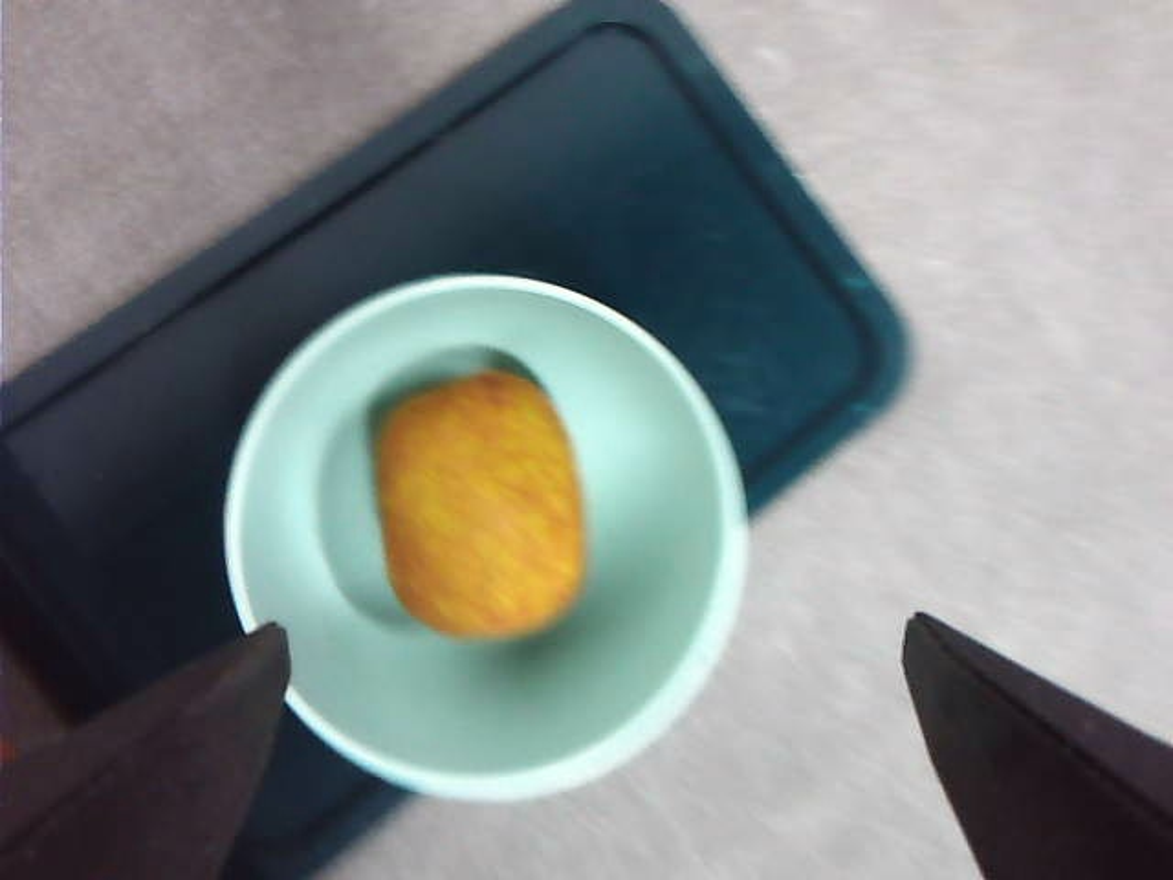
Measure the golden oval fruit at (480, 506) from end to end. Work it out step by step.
Real size ≈ 6.8 cm
Edges: (459, 379), (502, 636)
Size in pixels = √((502 − 459)² + (636 − 379)²) = 261 px
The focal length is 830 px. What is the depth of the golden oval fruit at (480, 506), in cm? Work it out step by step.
Distance from the camera = focal length × real size / size in pixels = 830 × 6.8 / 261 = 21.6 cm
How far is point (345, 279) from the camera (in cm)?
25.6
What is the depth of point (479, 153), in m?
0.263
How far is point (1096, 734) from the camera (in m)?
0.086
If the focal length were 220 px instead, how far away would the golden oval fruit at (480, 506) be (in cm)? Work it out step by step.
Distance from the camera = focal length × real size / size in pixels = 220 × 6.8 / 261 = 5.7 cm
